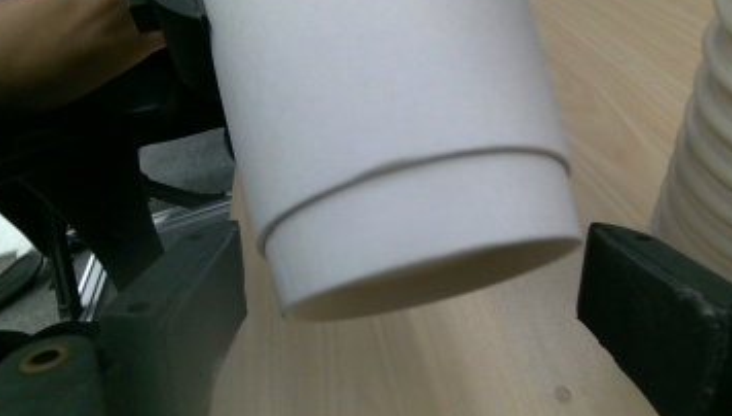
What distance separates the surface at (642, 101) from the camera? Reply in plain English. Roughly 28.7 centimetres.
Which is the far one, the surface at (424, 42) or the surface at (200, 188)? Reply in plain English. It would be the surface at (200, 188).
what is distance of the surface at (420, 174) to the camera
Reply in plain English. It's roughly 7.3 centimetres from the lens.
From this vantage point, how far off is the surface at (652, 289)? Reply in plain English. Depth: 7.5 centimetres.
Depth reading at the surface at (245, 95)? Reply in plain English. About 8.7 centimetres from the camera.
